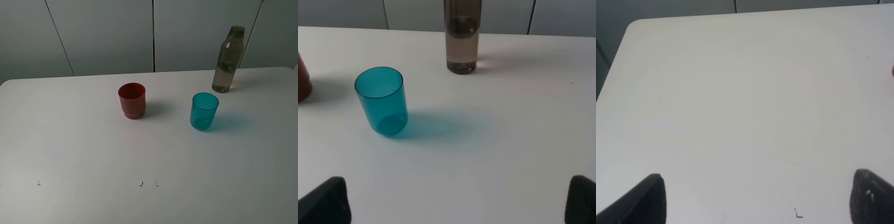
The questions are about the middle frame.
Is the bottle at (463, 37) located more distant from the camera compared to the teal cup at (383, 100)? yes
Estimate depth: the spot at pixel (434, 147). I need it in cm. 45.1 centimetres, roughly.
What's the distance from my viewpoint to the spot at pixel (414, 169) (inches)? Close to 16.7 inches.
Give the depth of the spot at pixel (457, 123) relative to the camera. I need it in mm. About 485 millimetres.
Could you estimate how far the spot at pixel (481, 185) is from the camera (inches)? Estimated at 16.1 inches.
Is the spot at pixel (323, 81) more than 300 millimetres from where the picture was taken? yes
